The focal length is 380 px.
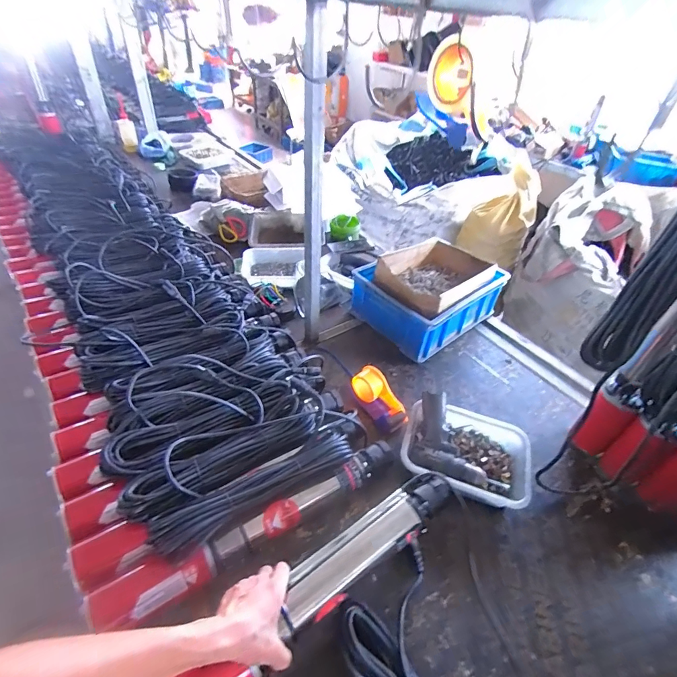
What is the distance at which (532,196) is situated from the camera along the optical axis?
7.065ft

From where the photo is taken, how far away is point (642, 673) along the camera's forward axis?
589mm

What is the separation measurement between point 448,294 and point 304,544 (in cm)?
67.3

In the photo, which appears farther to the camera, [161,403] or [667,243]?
[161,403]

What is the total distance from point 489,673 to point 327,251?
117.4cm

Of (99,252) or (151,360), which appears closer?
(151,360)

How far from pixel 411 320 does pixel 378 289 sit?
13.5cm

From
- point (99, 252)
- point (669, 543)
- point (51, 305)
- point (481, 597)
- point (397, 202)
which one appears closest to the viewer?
point (481, 597)

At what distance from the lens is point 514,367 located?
3.577 feet

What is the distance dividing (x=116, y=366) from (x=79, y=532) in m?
0.318

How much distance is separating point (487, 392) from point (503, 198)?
1.663 m

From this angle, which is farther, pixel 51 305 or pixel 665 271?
pixel 51 305

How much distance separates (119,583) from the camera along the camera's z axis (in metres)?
0.580

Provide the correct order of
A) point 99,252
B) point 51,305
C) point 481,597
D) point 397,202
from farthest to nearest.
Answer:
point 397,202, point 99,252, point 51,305, point 481,597

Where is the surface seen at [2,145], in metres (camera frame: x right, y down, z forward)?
(-1.646, -0.949, 1.860)

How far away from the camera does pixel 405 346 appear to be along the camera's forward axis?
3.467 ft

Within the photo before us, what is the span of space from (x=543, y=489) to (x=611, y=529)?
0.430ft

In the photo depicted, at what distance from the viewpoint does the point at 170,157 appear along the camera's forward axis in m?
2.170

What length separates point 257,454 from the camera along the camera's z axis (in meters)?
0.720

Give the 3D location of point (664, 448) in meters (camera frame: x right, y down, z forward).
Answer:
(0.680, 0.227, 0.791)

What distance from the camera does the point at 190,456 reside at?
2.278ft

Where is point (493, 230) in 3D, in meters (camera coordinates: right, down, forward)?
(0.933, -0.655, 2.254)

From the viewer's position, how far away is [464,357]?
1110 millimetres
